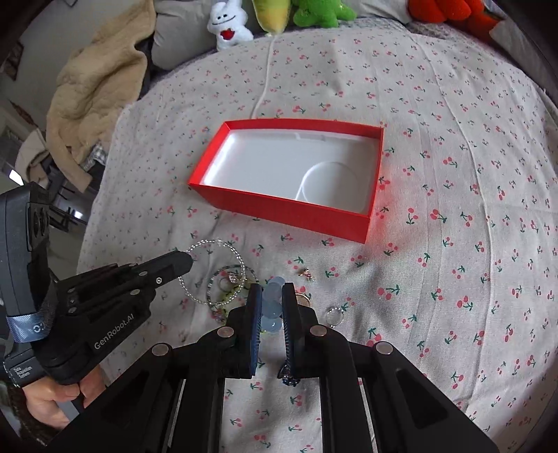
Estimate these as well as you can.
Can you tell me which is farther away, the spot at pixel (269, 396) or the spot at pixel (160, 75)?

The spot at pixel (160, 75).

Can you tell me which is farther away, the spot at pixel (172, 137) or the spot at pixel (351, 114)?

The spot at pixel (172, 137).

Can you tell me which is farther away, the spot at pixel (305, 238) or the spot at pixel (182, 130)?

The spot at pixel (182, 130).

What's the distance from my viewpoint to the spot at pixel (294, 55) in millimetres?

Roughly 324 millimetres.

